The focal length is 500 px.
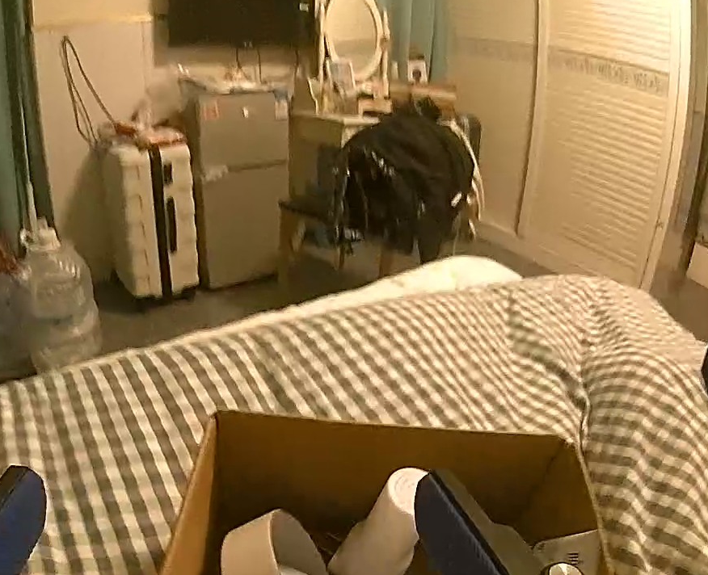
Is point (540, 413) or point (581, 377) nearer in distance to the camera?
point (540, 413)

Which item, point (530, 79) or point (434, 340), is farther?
point (530, 79)

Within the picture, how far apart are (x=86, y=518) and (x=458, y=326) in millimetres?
426

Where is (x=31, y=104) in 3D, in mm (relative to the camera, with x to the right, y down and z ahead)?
(-1238, -786, 1603)

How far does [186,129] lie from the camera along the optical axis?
1.79m

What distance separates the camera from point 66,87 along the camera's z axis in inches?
65.65

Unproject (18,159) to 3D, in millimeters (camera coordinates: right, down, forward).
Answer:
(-1360, -583, 1695)

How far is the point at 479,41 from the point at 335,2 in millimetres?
933

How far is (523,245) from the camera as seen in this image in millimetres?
2759

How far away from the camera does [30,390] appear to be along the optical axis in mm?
355

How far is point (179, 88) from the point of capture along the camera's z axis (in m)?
1.87

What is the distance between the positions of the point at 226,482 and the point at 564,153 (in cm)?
260.4

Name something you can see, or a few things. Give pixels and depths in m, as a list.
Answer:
- cardboard box (378, 451): 0.272 m

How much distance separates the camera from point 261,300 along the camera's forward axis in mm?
1971

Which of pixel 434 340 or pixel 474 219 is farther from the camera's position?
pixel 474 219

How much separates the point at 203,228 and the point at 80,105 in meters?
0.75

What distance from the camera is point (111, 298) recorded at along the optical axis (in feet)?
6.13

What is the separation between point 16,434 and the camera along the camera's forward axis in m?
0.31
